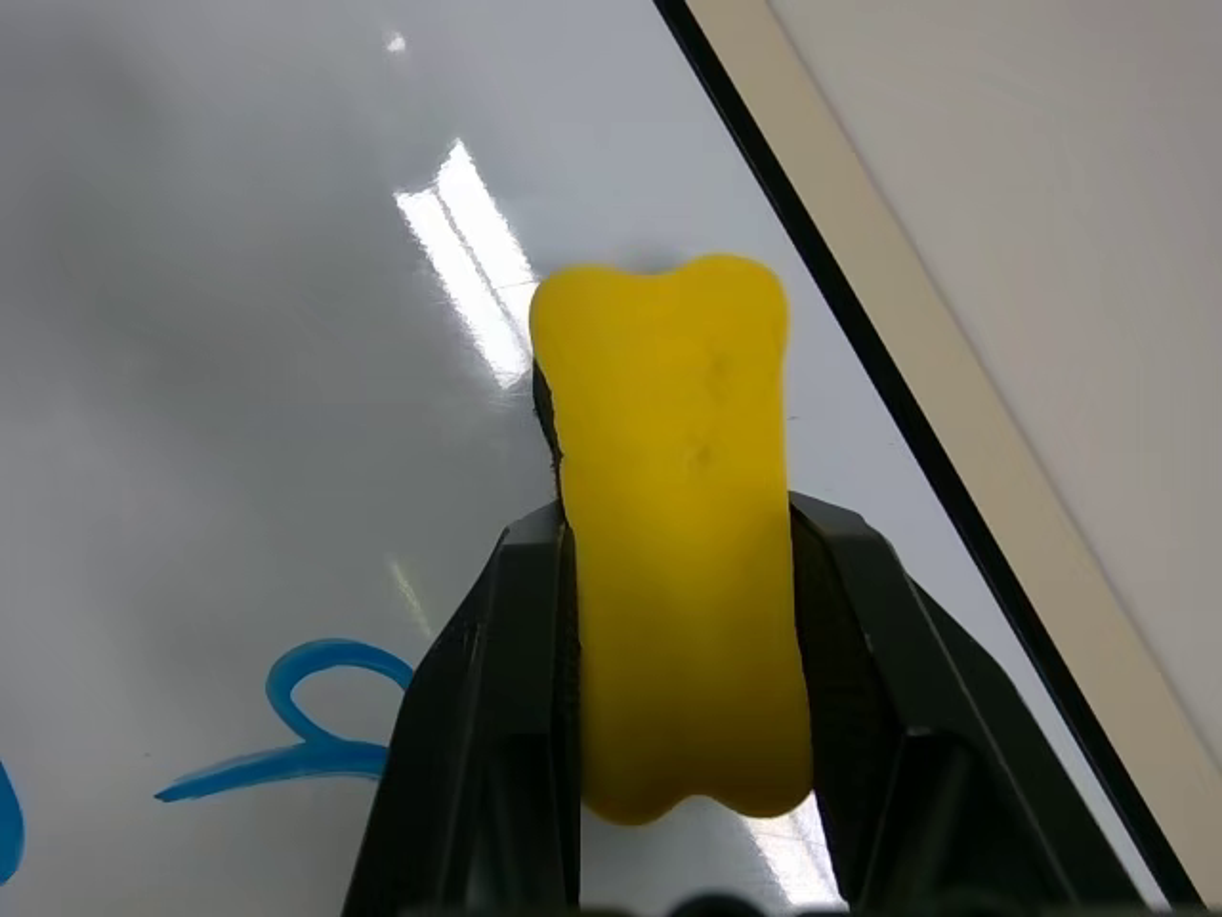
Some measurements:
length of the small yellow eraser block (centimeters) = 6.0
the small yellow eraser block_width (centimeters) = 2.4
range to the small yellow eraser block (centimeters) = 9.2
